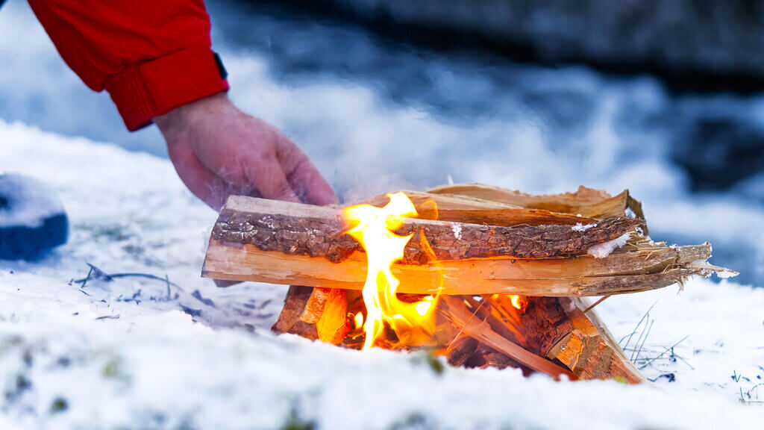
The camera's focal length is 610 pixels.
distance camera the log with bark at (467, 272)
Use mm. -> The z-distance from the camera to the log with bark at (467, 272) is 377 mm.
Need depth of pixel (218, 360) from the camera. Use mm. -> The depth of pixel (218, 360) is 248 mm.
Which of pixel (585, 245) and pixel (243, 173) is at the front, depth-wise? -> Of pixel (585, 245) and pixel (243, 173), the lower depth value goes to pixel (585, 245).
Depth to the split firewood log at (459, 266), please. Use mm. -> Relative to the camera, the split firewood log at (459, 266) sits at a depth of 377 mm.
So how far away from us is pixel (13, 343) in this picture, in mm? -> The camera is separated from pixel (13, 343) by 263 mm.
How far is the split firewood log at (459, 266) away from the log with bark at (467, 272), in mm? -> Between the split firewood log at (459, 266) and the log with bark at (467, 272), the distance is 6 mm.
